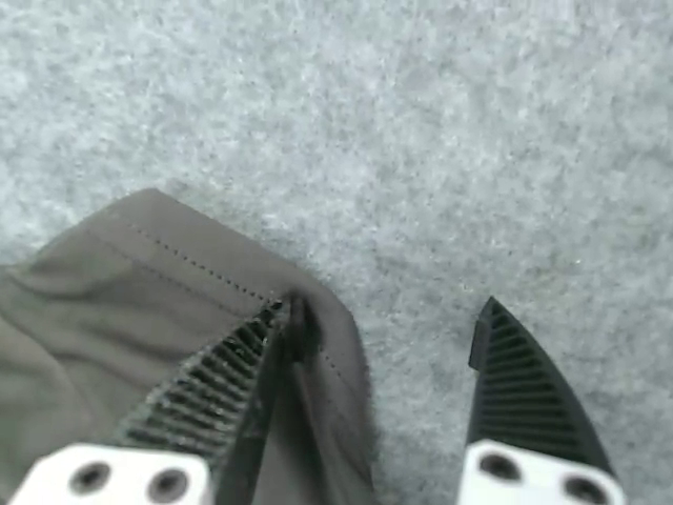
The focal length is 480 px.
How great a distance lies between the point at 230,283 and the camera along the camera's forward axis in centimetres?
12.1

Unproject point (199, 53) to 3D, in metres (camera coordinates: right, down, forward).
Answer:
(-0.032, -0.047, 0.116)

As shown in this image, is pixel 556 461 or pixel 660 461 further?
pixel 660 461

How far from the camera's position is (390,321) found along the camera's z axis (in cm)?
12.3

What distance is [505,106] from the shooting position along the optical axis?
11.3 cm

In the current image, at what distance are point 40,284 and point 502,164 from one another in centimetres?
11.9

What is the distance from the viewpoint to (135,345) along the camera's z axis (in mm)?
123

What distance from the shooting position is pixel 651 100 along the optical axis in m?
0.11

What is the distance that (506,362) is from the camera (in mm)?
102

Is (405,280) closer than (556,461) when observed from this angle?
No

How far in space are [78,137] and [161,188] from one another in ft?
0.08

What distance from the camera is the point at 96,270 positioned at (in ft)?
0.40

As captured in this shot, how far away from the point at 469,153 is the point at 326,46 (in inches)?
1.67

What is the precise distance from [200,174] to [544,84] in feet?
0.28

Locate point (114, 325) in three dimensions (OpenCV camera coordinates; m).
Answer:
(-0.056, 0.020, 0.123)

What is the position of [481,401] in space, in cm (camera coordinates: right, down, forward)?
(2.9, 3.0, 9.3)

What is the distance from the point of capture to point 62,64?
11.8 centimetres

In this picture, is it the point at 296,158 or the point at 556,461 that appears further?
the point at 296,158

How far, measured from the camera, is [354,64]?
0.11m

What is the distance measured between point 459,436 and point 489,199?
0.06 m
